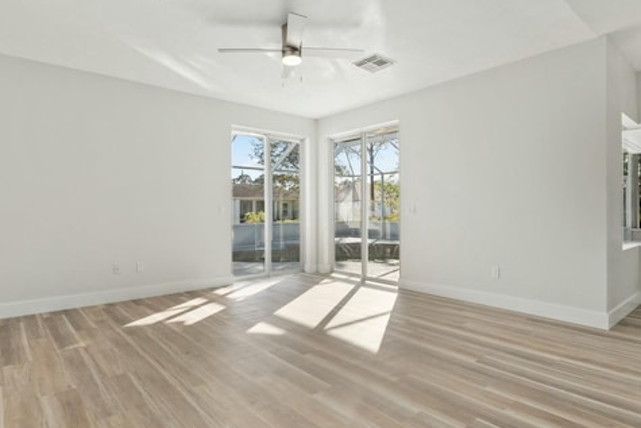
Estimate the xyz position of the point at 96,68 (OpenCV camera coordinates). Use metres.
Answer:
(-2.71, -1.76, 4.44)

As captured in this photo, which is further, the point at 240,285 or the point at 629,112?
the point at 240,285

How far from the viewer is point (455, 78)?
5.16 m

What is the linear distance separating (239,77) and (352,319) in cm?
325

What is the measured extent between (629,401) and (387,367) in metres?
1.44

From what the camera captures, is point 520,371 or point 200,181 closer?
point 520,371

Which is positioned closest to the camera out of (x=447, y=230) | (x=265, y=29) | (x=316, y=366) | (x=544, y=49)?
(x=316, y=366)

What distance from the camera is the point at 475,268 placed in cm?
504

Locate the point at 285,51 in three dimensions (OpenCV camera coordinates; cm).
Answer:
(-33, -148, 349)

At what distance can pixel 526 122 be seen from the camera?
181 inches

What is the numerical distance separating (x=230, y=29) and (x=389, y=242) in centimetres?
399

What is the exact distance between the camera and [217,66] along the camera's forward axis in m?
4.48

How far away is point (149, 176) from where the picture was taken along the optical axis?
5056 mm

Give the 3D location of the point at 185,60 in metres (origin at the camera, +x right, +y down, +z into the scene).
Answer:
(-1.55, -1.76, 4.27)

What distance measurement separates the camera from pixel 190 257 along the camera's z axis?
5.50 metres

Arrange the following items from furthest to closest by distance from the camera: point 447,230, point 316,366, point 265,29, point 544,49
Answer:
point 447,230, point 544,49, point 265,29, point 316,366

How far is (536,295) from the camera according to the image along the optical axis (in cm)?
454

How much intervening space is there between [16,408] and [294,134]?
5500 mm

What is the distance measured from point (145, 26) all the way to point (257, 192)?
340cm

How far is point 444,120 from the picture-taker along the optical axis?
5302 mm

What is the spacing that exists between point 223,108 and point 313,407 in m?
4.70

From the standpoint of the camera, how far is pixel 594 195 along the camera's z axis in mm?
4151
